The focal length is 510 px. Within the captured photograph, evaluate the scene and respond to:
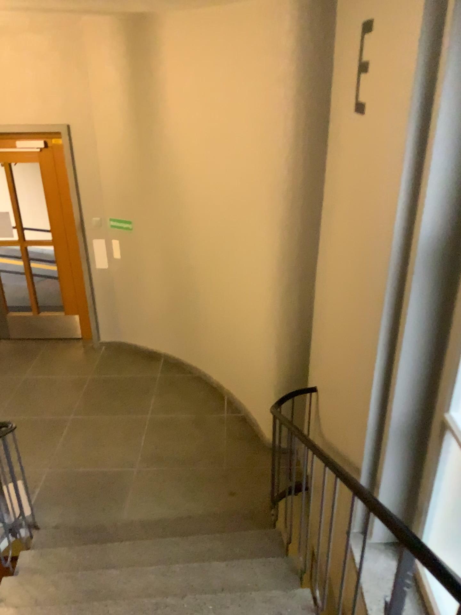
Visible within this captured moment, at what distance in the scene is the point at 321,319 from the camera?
3.27m

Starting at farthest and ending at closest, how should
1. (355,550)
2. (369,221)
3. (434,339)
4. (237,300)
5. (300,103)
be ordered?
(237,300) → (300,103) → (355,550) → (369,221) → (434,339)

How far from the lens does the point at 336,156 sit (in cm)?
281

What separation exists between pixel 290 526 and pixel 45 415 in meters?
2.74

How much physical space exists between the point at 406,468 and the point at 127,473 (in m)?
2.47

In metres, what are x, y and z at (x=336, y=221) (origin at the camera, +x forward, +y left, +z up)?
(2.79, -0.59, 0.44)

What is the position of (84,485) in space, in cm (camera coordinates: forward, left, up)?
(395, 113, -144)

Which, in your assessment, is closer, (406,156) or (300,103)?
(406,156)

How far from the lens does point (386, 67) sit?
6.37 ft

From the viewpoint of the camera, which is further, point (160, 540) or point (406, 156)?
point (160, 540)

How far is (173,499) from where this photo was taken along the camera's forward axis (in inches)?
149

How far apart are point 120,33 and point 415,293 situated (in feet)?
12.8

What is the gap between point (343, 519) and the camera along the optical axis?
87.0 inches

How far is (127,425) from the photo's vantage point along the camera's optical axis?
15.2 ft

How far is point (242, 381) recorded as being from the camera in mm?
4660

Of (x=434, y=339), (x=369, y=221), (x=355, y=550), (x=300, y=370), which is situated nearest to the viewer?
(x=434, y=339)

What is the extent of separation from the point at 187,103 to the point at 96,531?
10.9ft

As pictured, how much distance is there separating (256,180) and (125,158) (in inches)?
70.7

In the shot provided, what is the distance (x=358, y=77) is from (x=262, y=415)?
2.85 meters

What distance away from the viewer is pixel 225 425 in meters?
4.63

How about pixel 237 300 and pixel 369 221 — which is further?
pixel 237 300

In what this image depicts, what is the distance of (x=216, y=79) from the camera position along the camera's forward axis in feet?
12.7

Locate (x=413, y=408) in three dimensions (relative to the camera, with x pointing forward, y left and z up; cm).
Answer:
(222, -80, -47)
